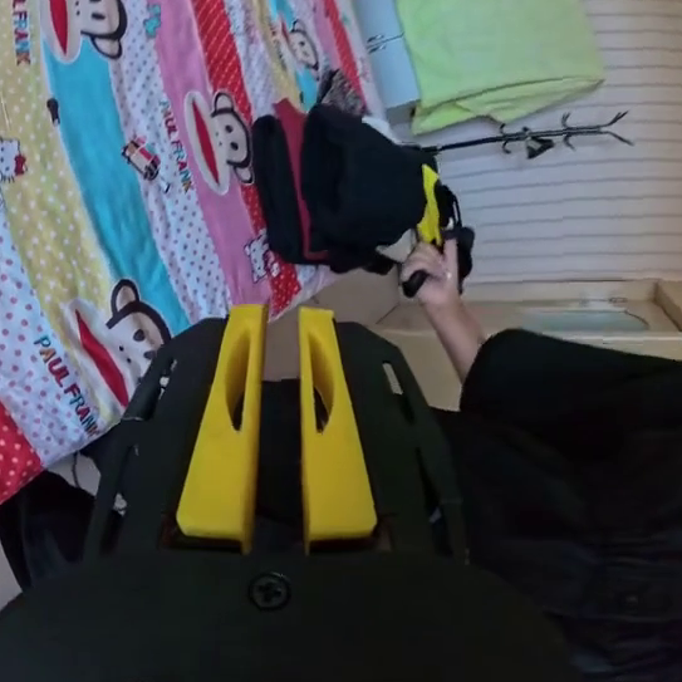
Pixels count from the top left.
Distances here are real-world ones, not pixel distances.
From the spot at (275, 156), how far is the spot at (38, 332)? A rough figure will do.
A straight line from the spot at (275, 156) to the spot at (38, 332) would be 47 centimetres long.
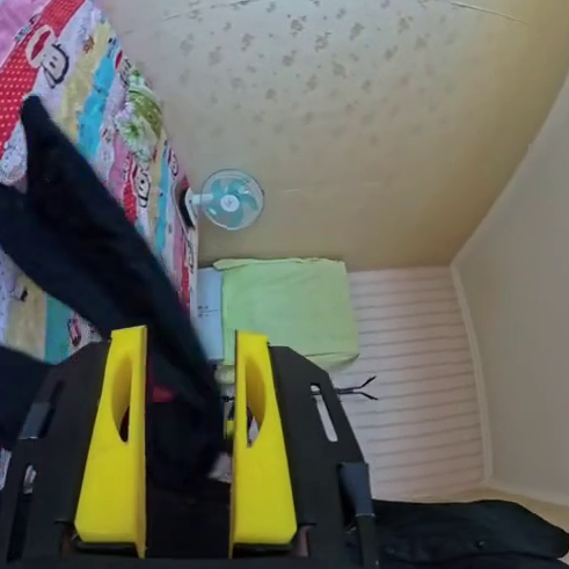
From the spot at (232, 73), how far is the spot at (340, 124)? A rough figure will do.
A straight line from the spot at (232, 73) to the spot at (340, 124) would be 57 centimetres long.
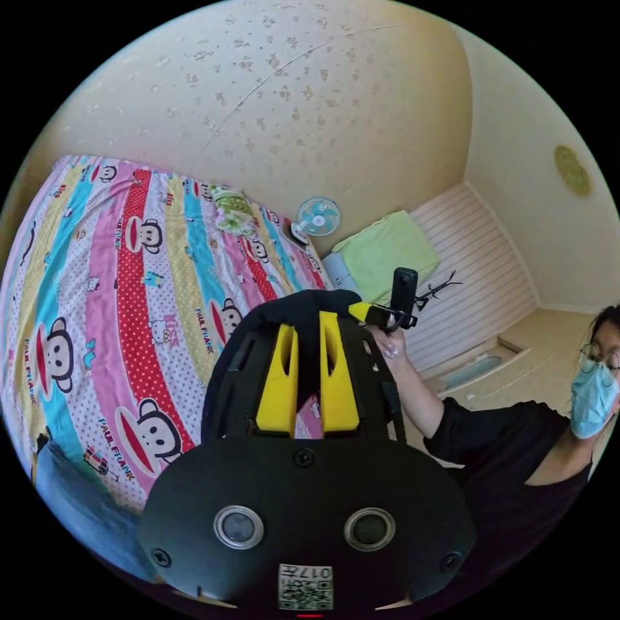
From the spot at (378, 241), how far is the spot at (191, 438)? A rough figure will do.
A straight line from the spot at (378, 241) to the spot at (191, 438) would be 218 centimetres long.
